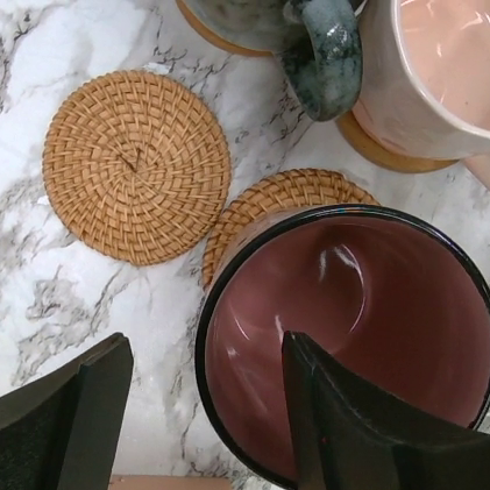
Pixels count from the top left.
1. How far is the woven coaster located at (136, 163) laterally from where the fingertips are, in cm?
3.9 cm to the left
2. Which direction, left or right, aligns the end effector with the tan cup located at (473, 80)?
right
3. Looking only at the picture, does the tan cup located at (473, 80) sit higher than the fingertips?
yes
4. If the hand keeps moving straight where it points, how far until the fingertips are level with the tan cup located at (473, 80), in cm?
13.9 cm
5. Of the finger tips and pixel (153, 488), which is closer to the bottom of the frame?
pixel (153, 488)
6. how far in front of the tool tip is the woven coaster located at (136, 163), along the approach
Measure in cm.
12.1 cm
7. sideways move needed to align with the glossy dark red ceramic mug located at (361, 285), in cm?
7.2 cm to the right
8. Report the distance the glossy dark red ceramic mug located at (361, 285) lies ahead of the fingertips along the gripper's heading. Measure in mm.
59 mm
